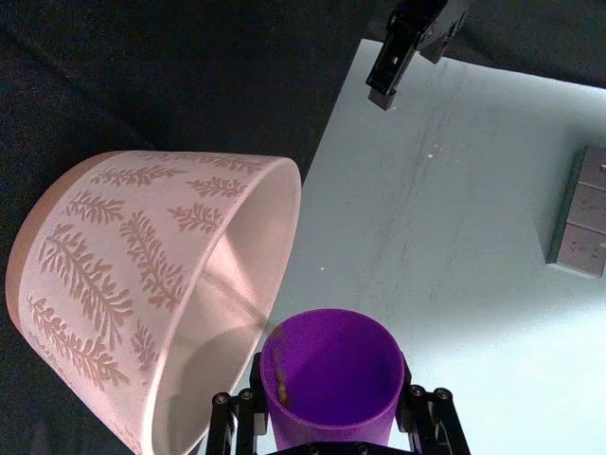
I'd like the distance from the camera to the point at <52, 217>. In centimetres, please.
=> 12.7
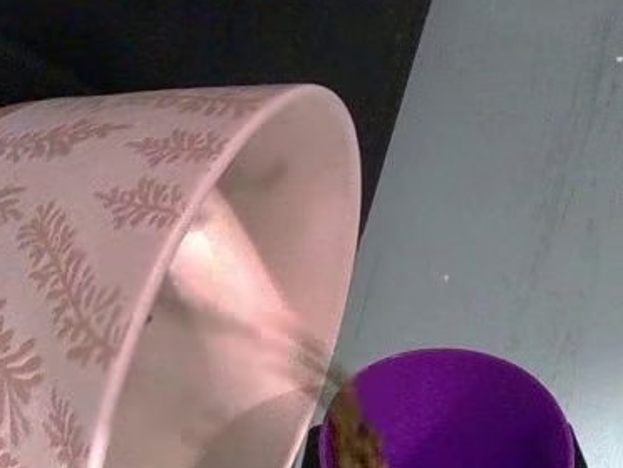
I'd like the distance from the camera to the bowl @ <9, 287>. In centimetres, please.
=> 12.3
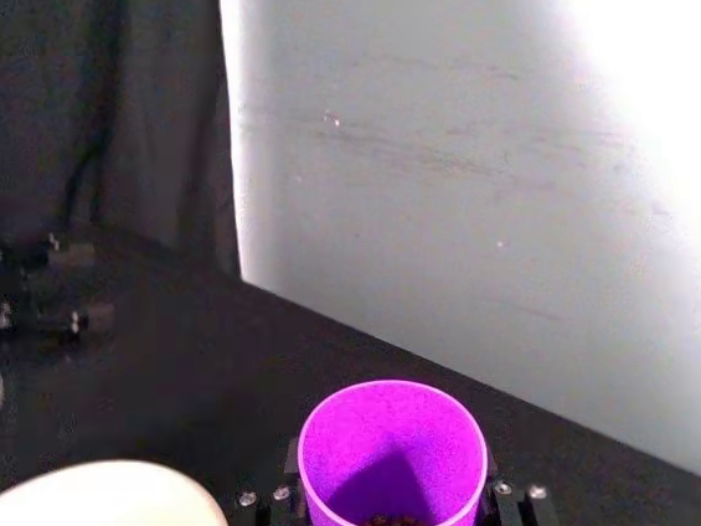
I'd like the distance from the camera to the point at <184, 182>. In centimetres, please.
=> 92.5
